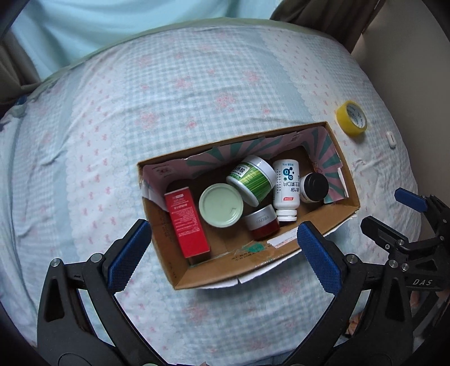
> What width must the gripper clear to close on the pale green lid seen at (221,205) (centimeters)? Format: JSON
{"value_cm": 6.9}
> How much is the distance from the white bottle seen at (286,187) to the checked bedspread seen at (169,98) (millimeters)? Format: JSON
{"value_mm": 301}
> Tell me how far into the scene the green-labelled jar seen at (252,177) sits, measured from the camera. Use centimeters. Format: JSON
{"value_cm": 25.3}
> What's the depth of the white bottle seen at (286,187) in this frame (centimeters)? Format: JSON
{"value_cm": 27.6}
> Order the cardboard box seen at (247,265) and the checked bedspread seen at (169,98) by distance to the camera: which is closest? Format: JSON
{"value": "cardboard box"}
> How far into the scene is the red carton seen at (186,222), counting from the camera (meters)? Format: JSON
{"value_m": 0.248}
